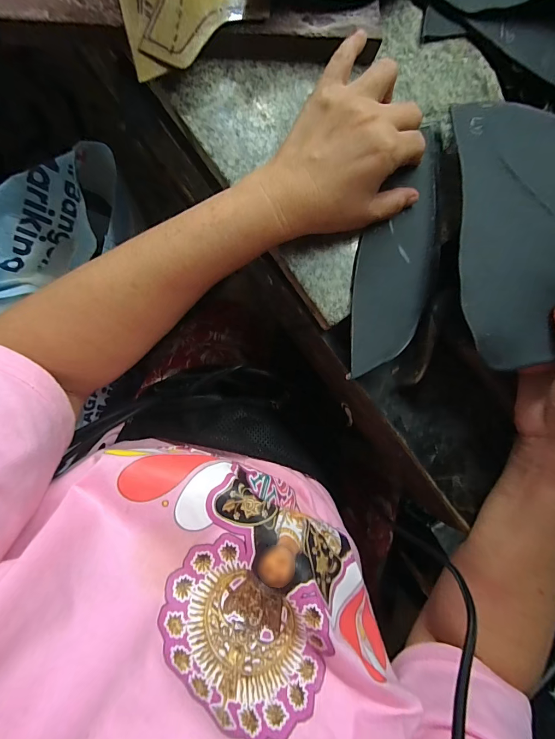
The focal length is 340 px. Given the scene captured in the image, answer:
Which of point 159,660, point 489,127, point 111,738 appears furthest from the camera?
point 489,127

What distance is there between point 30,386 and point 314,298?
20.2 cm

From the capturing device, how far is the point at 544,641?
26.3cm

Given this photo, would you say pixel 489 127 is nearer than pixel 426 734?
No

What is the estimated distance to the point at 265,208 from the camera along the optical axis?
22.9 centimetres

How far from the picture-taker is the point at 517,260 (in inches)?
9.80

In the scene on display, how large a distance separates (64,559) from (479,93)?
0.473m

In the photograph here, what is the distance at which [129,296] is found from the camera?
0.228m

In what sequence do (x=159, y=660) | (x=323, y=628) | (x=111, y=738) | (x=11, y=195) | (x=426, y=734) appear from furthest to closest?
(x=11, y=195), (x=426, y=734), (x=323, y=628), (x=159, y=660), (x=111, y=738)

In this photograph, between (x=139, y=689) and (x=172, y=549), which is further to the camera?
(x=172, y=549)

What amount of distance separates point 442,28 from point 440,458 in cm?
38.2

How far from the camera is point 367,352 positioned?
10.37 inches

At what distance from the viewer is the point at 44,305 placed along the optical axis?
22.1 cm

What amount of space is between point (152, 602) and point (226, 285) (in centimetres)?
40.7

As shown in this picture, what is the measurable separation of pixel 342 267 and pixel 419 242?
0.071 metres

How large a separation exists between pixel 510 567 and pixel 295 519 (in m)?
0.178

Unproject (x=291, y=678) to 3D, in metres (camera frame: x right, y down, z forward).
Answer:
(0.008, 0.178, 0.196)

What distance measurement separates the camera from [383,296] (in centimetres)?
27.6

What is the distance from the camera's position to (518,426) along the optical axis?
269 mm

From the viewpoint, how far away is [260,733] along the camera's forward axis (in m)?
0.168

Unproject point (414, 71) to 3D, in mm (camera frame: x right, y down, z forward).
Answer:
(120, -262, 298)

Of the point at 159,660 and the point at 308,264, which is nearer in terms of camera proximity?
the point at 159,660

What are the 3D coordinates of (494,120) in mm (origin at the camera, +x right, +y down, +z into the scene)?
(172, -198, 270)
